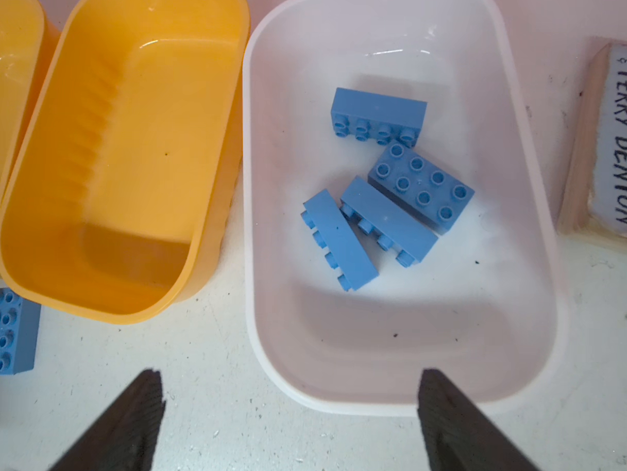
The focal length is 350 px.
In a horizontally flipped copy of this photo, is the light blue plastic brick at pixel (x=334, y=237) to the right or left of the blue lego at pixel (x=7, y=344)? left
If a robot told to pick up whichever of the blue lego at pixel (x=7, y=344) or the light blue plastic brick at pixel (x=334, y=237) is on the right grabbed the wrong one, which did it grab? the blue lego
